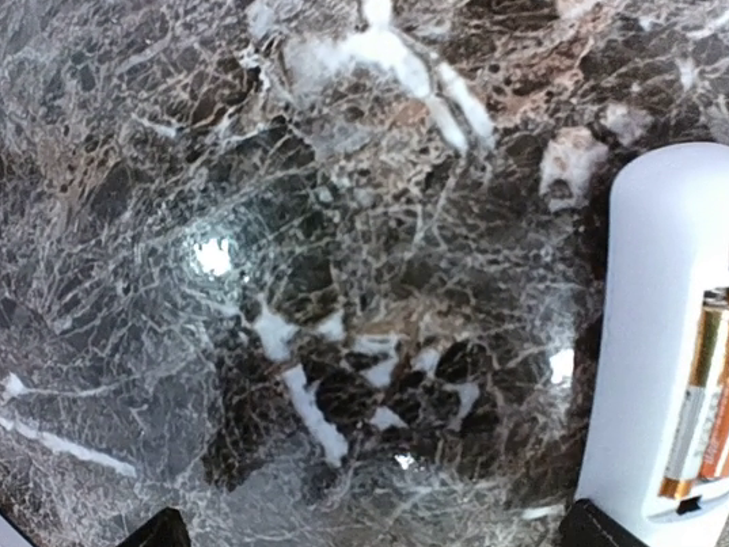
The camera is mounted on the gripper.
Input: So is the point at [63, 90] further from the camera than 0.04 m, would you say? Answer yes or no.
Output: Yes
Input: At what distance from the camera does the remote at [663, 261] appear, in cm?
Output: 6.8 cm or so.
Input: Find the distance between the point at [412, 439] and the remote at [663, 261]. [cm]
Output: About 6.2 cm.
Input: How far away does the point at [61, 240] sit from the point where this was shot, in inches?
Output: I'd say 3.5 in.
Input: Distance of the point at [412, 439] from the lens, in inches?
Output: Around 3.8 in.
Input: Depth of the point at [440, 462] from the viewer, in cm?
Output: 9.7 cm.
